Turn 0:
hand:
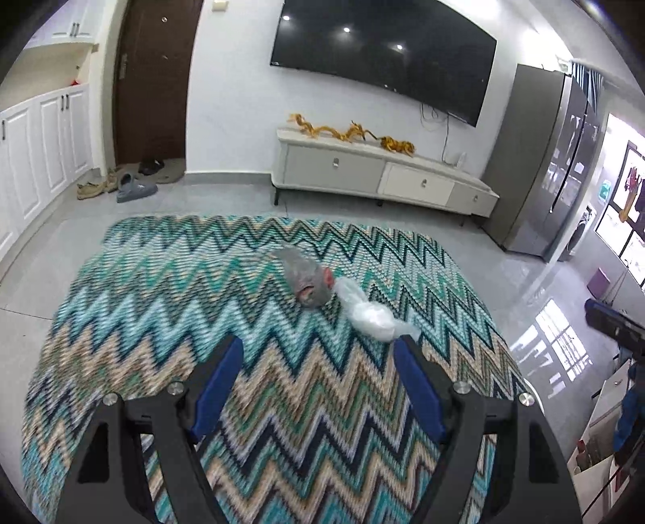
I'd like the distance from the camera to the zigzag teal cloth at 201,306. 23.7 centimeters
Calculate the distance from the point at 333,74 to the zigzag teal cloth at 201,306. 151.6 centimeters
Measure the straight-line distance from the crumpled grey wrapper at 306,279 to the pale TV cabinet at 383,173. 135.7 centimeters
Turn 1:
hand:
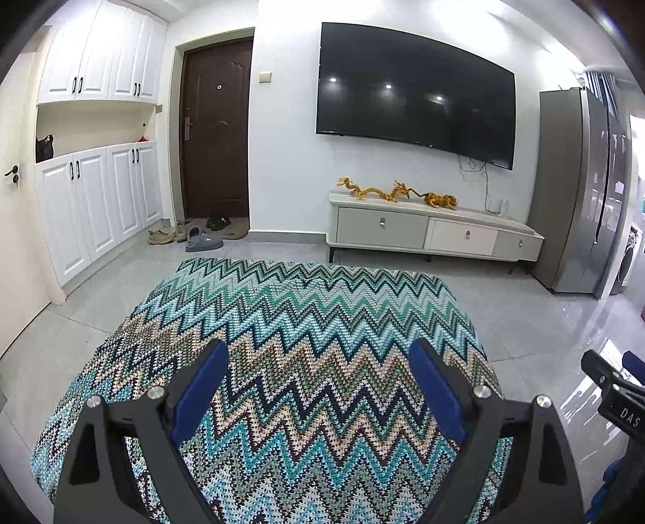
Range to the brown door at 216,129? 200.5 centimeters
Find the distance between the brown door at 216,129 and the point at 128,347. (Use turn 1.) 241.1 centimeters
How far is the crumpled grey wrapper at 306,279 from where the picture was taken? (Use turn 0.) 26.6 centimeters
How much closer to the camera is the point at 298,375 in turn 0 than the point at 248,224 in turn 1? 200.6 centimeters
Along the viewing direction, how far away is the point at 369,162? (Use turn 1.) 157.5 centimeters
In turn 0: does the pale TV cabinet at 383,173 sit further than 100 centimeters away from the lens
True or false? True
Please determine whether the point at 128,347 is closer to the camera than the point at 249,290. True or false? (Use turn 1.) True
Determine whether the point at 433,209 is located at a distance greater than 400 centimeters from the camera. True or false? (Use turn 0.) False
